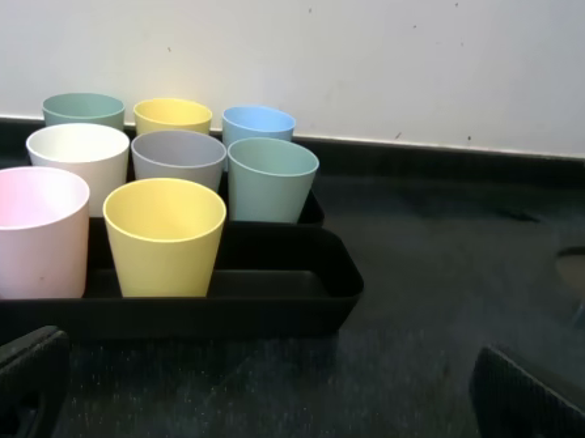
Operator: For a two-finger grasp, how wide is the yellow cup at (162, 211)?
[1] 92 millimetres [2] 64 millimetres
Robot: 2
Operator: distance camera the pink cup at (20, 205)
[1] 125 millimetres [2] 57 millimetres [3] 274 millimetres
Robot: 3
Operator: Need depth of the teal cup at (265, 175) from the camera.
[1] 327 millimetres [2] 75 millimetres [3] 156 millimetres
Robot: 1
Operator: Tell me if the teal cup at (265, 175) is wider than 44 millimetres.
[1] No [2] Yes
Robot: 2
Operator: the depth at the yellow cup at (162, 211)?
[1] 298 millimetres [2] 594 millimetres
Robot: 1
